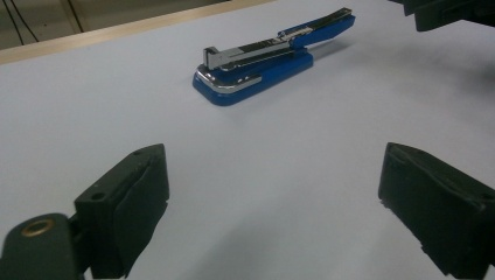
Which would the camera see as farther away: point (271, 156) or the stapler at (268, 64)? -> The stapler at (268, 64).
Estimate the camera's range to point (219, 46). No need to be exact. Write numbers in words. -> Three hundred fifteen millimetres.
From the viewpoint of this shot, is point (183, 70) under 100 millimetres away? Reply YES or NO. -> NO.
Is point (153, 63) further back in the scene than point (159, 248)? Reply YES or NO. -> YES.
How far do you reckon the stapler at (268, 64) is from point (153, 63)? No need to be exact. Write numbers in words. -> One hundred twenty-eight millimetres.
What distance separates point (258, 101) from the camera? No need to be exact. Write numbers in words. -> Two hundred thirty-eight millimetres.
